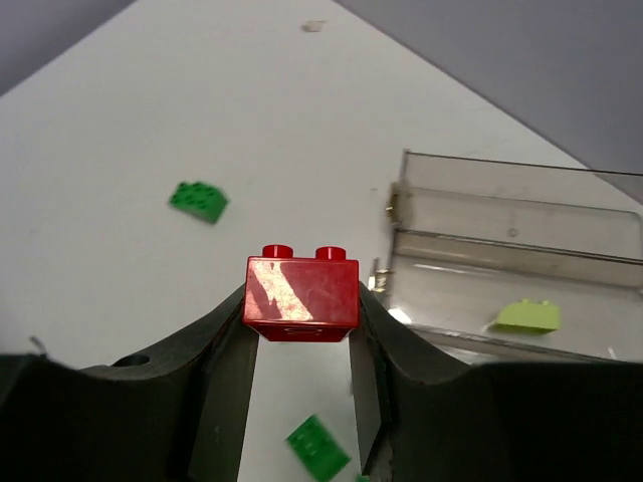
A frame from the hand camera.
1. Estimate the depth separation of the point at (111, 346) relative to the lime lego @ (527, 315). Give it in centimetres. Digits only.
8.4
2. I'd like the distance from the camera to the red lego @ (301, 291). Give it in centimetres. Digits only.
10.9
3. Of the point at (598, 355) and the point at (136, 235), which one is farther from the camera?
point at (136, 235)
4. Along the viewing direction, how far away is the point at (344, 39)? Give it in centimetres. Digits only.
50.8
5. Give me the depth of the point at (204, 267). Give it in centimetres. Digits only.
41.9
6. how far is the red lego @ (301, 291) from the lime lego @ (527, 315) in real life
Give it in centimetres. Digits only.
27.5
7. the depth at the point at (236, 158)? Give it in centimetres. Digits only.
46.5
